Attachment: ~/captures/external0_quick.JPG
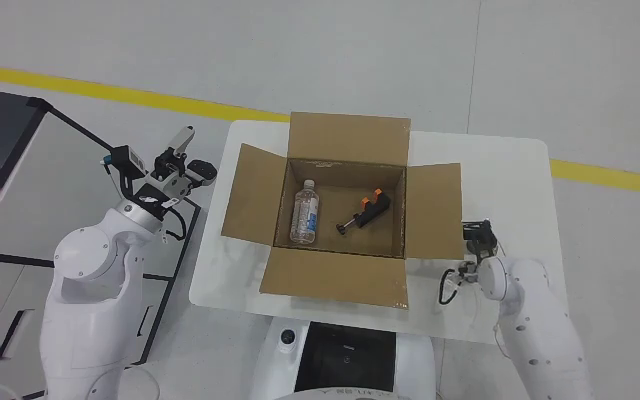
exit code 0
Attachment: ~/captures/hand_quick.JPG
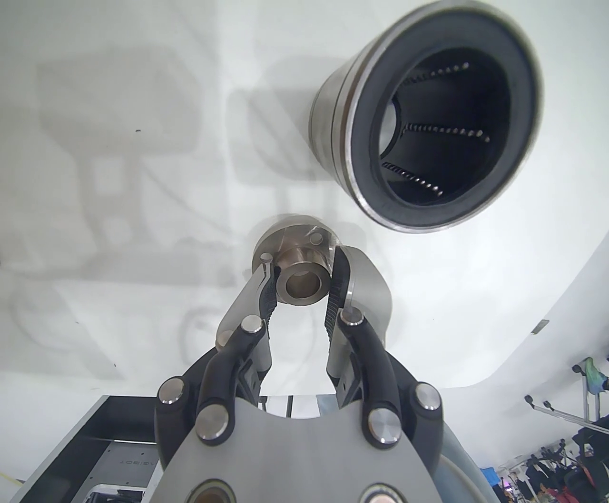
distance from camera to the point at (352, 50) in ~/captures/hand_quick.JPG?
97 mm
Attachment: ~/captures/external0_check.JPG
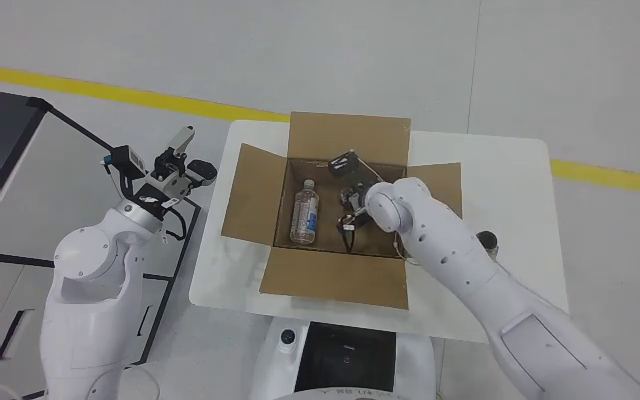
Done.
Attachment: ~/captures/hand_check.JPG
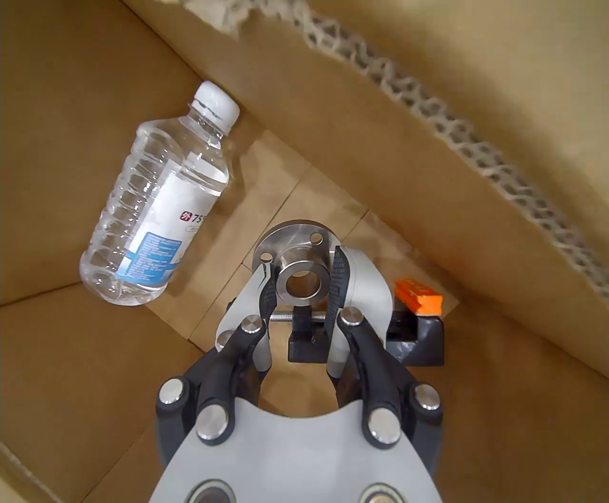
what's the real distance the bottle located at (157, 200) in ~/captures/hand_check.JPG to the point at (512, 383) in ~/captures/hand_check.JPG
254 mm
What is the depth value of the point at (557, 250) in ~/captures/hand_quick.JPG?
169 mm
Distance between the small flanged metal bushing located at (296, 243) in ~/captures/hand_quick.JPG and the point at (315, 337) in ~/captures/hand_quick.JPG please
98 mm
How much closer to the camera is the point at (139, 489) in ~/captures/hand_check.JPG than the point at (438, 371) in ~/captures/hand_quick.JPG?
108 mm
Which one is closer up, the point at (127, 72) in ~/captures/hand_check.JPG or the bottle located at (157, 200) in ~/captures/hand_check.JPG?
The point at (127, 72) in ~/captures/hand_check.JPG
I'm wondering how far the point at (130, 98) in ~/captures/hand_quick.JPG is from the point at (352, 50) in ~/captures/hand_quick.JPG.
103 mm
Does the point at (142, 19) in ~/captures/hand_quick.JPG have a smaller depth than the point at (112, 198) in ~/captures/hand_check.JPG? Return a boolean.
True
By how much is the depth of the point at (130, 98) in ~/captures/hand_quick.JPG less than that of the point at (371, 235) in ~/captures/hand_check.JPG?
109 mm
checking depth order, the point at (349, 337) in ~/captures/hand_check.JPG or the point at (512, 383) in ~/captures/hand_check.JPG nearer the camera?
The point at (349, 337) in ~/captures/hand_check.JPG
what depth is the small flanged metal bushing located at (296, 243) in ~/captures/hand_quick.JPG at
135 mm
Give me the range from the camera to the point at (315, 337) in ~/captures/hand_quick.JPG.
195 mm
